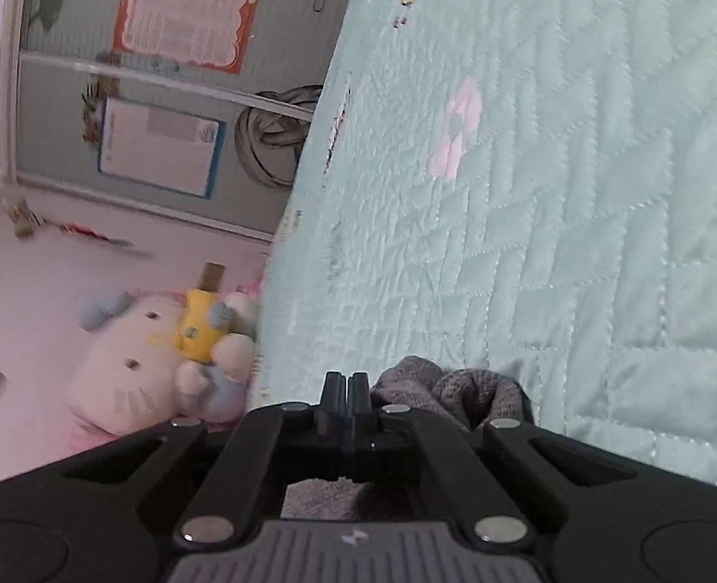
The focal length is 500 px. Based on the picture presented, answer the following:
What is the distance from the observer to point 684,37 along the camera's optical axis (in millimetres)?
73

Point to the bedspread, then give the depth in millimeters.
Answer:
[655, 131], 82 millimeters

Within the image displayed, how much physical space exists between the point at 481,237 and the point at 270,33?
2.08 meters

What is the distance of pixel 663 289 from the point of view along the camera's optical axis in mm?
75

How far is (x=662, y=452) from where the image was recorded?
2.49 inches

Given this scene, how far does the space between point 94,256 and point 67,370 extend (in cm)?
65.9

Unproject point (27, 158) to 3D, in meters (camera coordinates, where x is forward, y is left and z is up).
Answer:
(2.139, 1.731, 0.675)

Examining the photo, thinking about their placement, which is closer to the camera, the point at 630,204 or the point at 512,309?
the point at 630,204

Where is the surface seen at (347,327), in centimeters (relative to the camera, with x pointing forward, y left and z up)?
(31.8, 0.7, -2.3)

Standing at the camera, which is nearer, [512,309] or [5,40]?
[512,309]

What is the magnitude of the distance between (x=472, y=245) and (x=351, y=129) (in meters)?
0.39

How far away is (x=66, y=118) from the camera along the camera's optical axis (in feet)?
6.69

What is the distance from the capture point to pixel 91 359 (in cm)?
127.8

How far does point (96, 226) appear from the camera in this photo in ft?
7.17

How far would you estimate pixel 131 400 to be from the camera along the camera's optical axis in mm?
1187

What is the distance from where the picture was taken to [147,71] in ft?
6.41

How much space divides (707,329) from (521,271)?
65 mm

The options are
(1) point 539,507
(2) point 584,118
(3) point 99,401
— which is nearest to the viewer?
(1) point 539,507
